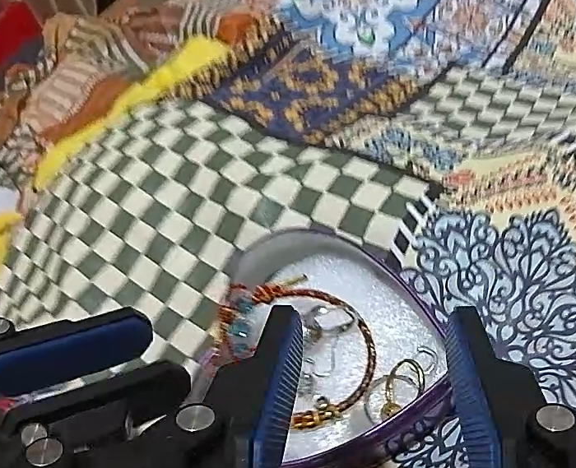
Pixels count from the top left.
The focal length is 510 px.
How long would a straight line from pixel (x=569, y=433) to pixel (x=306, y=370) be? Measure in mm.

125

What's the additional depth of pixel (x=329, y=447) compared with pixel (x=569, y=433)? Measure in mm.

98

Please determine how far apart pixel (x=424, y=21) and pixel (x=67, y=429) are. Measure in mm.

397

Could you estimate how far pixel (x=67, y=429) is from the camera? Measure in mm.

114

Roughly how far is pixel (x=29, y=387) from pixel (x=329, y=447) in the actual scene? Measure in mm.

101

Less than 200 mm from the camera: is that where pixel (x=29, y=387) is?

Yes.

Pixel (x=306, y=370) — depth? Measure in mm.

187

